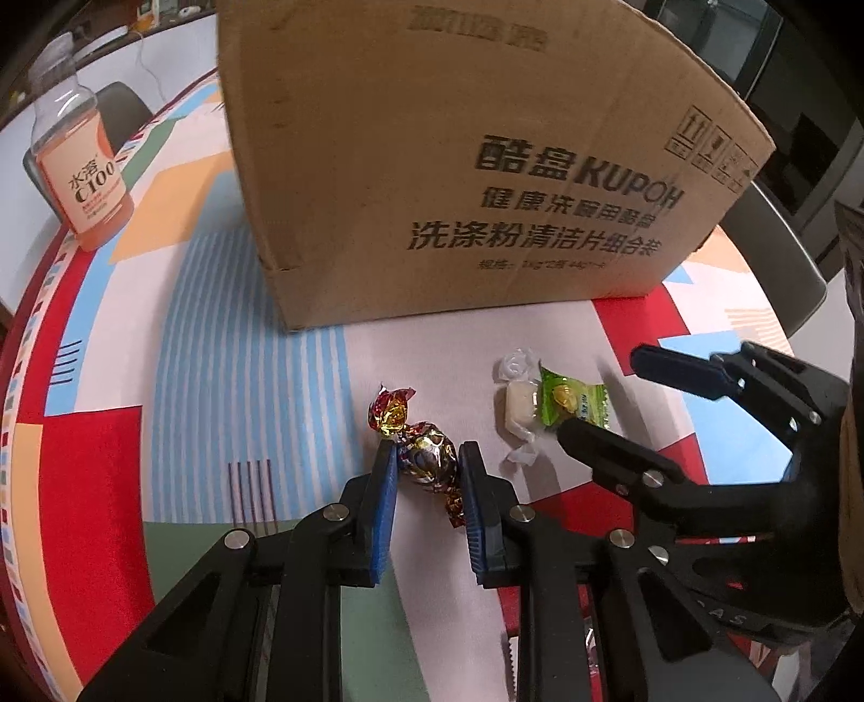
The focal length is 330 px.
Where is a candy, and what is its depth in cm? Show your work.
Location: (427, 454)
Edges: (401, 470), (447, 437)
Apparent span = √((447 - 401)² + (470 - 437)²) = 57 px
Physical span ≈ 2.0 cm
Depth = focal length · physical span / apparent span = 330 · 2.0 / 57 = 11.6 cm
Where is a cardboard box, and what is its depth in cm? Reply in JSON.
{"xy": [460, 154], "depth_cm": 7.9}
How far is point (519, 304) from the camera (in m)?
0.172
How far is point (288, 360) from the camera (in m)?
0.138
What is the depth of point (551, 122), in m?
0.071
